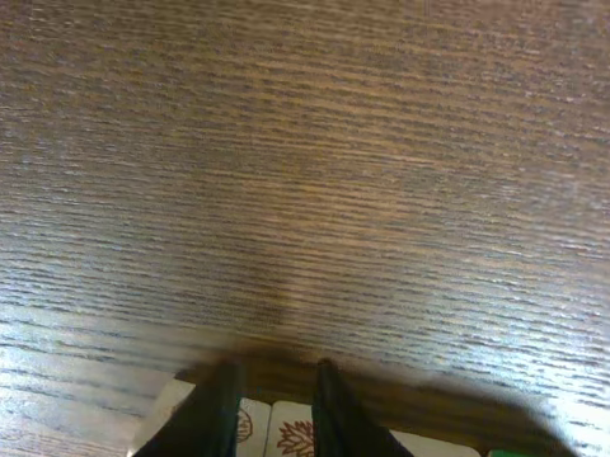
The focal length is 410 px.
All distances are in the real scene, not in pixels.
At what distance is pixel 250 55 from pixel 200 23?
15mm

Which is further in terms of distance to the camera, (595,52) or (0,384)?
(0,384)

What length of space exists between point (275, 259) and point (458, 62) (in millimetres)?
66

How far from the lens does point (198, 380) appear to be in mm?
118

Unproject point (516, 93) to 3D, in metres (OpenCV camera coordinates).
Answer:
(0.050, -0.032, 0.102)

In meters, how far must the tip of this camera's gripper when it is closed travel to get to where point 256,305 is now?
0.02

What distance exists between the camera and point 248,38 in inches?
3.94

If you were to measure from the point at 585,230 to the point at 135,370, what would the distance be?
0.13m

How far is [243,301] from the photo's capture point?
0.372 feet

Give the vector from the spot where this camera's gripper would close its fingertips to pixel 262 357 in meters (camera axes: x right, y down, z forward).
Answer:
(-0.005, 0.002, 0.022)

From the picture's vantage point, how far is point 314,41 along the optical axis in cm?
10.0

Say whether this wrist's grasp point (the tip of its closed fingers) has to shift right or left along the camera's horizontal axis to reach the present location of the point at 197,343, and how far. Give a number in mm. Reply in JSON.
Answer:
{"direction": "left", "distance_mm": 23}

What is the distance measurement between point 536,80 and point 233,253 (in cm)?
8.6

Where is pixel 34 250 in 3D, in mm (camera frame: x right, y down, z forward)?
(-77, 6, 112)

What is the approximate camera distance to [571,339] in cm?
11.4

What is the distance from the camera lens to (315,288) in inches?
4.43

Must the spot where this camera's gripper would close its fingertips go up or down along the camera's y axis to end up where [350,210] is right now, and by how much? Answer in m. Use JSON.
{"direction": "up", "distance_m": 0.039}

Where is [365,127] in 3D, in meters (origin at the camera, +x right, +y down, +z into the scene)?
(0.015, -0.025, 0.104)

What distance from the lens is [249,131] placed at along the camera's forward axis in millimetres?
105

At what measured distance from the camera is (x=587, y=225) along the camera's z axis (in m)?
0.11

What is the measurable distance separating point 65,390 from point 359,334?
3.56 inches

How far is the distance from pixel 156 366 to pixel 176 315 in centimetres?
1.8

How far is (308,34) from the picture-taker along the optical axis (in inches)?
3.93
